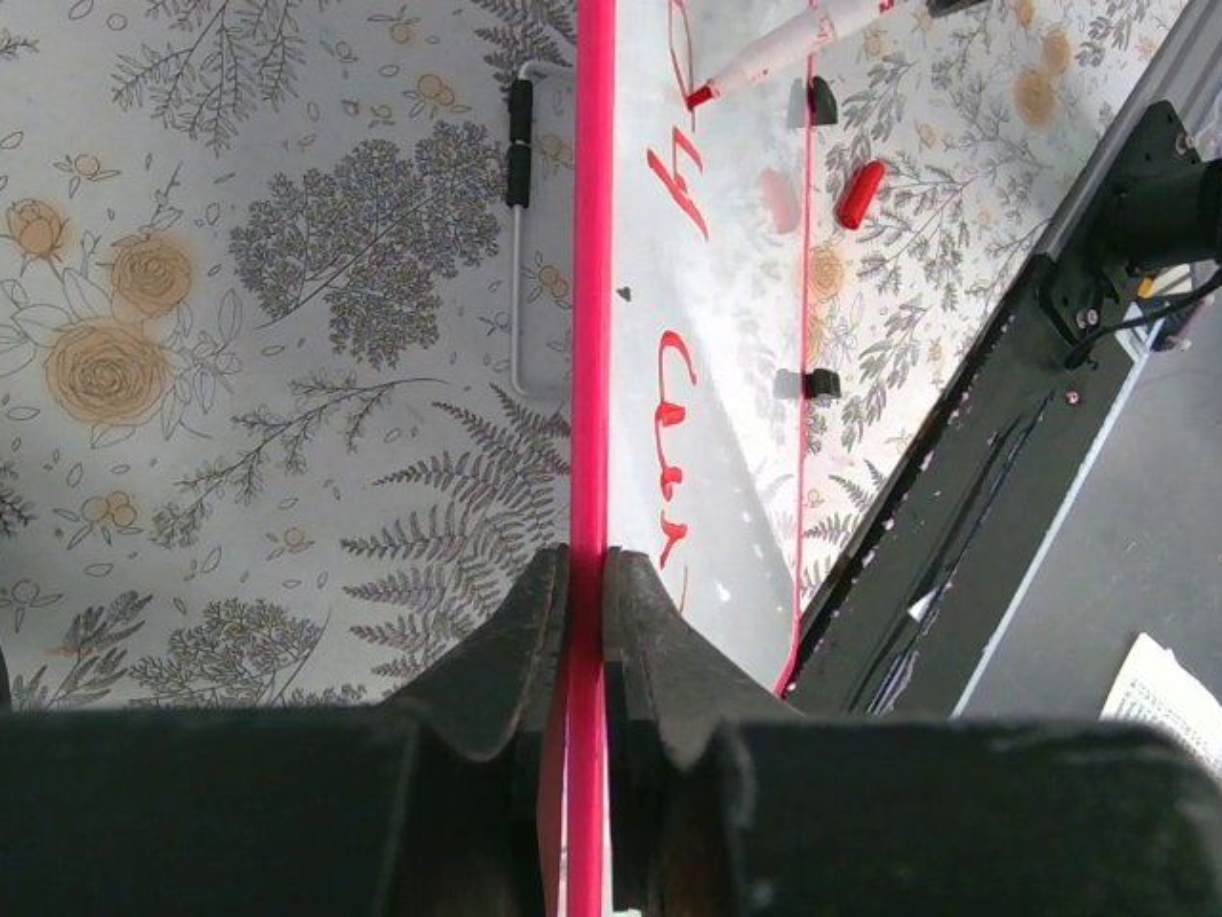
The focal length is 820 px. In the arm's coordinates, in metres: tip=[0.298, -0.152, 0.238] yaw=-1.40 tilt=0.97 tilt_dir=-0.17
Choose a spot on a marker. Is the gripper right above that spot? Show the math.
Marker: at (776, 46)
Spot straight below the gripper: (370, 517)
Offset right in the picture ≈ 0.050 m
Offset up in the picture ≈ 0.114 m
Picture right, in the arm's axes = (cos(yaw), sin(yaw)) = (cos(-1.40), sin(-1.40)) = (0.170, -0.985)
Picture up, in the arm's axes = (-sin(yaw), cos(yaw)) = (0.985, 0.170)
Move = offset right × picture right + offset up × picture up = 0.050 × (0.170, -0.985) + 0.114 × (0.985, 0.170) = (0.121, -0.030) m
Goal = tip + move = (0.298, -0.152) + (0.121, -0.030) = (0.419, -0.182) m
Length of the move = √(0.121² + (-0.030)²) = 0.125 m
Lined up (within 0.02 m)? 0.125 ≥ 0.02, so no
